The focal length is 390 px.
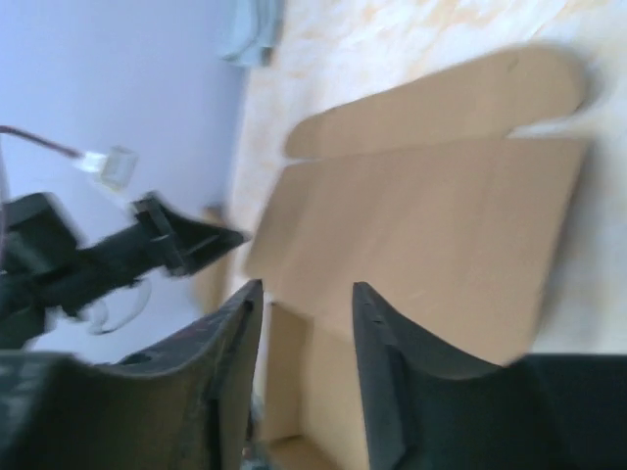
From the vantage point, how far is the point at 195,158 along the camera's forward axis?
2.545 ft

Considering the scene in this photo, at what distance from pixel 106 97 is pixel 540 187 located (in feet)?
2.27

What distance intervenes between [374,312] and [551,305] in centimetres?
20.0

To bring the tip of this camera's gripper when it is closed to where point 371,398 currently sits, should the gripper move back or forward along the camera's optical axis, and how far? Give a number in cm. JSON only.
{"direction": "back", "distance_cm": 5.3}

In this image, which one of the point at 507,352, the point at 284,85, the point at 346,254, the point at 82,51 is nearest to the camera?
the point at 507,352

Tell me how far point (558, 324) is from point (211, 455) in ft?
0.81

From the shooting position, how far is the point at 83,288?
15.65 inches

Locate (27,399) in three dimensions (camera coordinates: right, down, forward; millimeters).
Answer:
(-23, 13, 30)

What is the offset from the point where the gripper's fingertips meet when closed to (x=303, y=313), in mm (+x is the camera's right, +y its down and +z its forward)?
(-7, 56, 237)

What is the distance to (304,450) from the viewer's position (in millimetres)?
471

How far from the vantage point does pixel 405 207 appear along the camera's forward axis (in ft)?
1.07

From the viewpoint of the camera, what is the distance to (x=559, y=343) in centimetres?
24.3

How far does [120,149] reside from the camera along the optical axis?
1.376ft

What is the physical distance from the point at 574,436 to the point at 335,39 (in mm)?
503

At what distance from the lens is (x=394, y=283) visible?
31.0 cm

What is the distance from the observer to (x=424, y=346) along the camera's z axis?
83 mm

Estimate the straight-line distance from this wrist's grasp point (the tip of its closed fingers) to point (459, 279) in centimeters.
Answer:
15.2

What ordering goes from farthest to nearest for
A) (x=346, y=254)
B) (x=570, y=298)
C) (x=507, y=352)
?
(x=346, y=254), (x=570, y=298), (x=507, y=352)

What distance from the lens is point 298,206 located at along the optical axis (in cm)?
47.2

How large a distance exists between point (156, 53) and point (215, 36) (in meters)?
0.11

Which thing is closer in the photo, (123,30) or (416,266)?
(416,266)

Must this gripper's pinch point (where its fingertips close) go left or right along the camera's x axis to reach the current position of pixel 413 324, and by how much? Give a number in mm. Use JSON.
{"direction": "right", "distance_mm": 29}

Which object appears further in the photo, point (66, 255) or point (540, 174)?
point (66, 255)

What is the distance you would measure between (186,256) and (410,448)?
1.295ft

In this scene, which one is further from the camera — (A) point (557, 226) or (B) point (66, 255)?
(B) point (66, 255)

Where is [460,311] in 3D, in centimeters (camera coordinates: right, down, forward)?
(9.7, 4.9, 25.2)

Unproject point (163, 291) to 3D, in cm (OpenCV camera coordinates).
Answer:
(-33.9, 12.0, 86.4)
